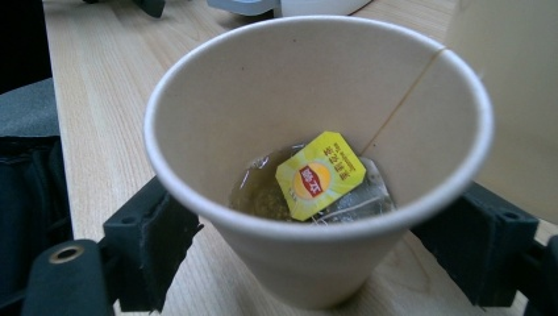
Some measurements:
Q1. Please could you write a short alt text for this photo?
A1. A paper cup holding a tea bag with a yellow tag sits between black gripper fingers on a wooden surface.

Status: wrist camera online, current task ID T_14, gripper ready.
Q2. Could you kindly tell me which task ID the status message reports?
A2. The reported task ID is T_14.

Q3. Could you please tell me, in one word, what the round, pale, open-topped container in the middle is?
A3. Cup

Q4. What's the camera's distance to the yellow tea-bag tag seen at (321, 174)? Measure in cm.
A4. 9.7 centimetres

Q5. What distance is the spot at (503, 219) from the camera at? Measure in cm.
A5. 6.1 centimetres

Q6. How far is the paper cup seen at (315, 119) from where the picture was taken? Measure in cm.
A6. 10.0 centimetres

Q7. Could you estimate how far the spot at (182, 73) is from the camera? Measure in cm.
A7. 7.2 centimetres

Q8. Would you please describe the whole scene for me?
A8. A pale paper cup stands on a light wood-grain surface, with some brownish liquid, a tea bag and its yellow tag inside. Black gripper fingers are on either side of the cup. Dark and grey material can be seen at the left edge, and parts of other objects show at the top.

